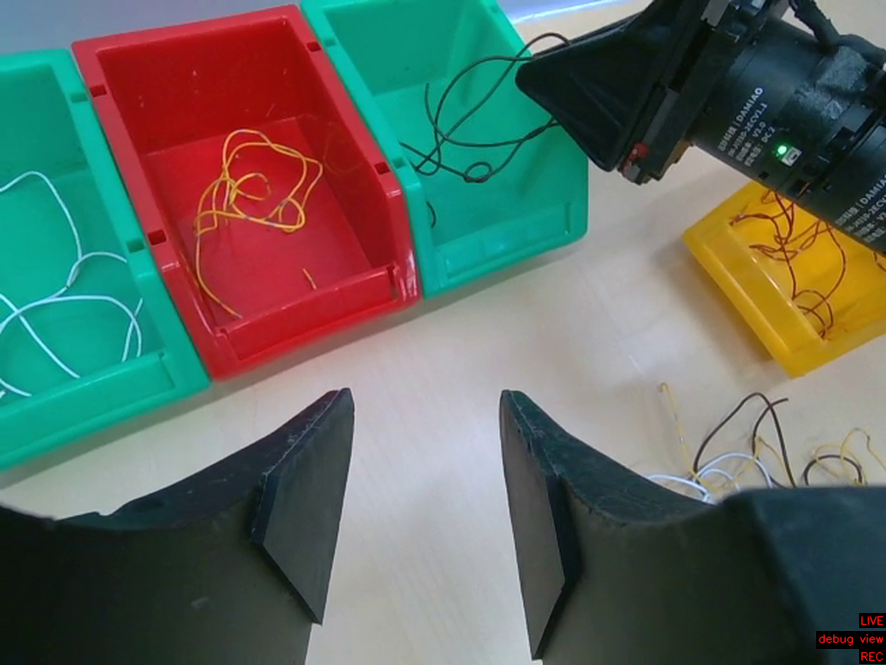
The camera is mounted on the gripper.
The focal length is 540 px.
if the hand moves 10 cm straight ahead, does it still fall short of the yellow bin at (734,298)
yes
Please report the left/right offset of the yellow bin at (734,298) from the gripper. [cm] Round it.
right by 20 cm
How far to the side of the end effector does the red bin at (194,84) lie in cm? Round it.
left by 14 cm
